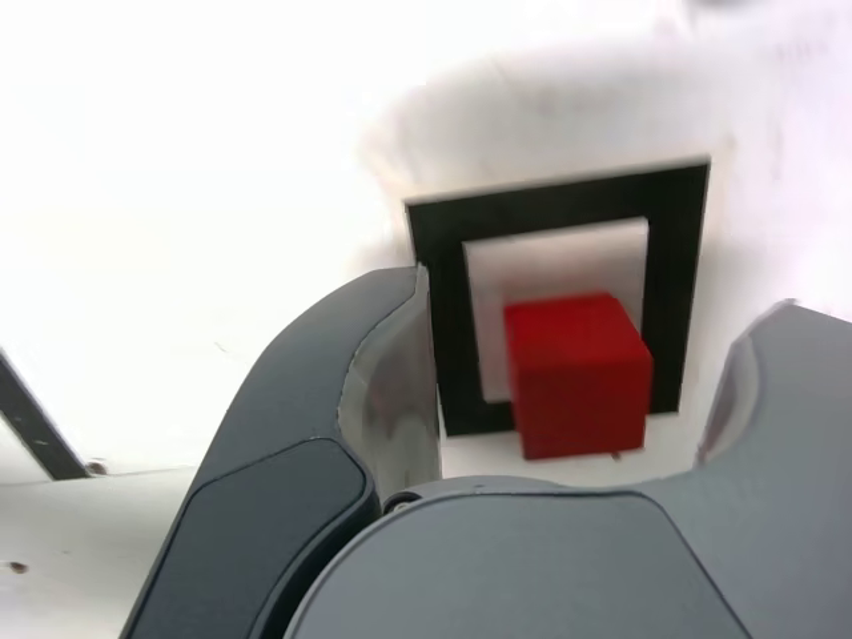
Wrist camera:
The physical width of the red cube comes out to 4.3cm.
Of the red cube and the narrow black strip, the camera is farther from the narrow black strip.
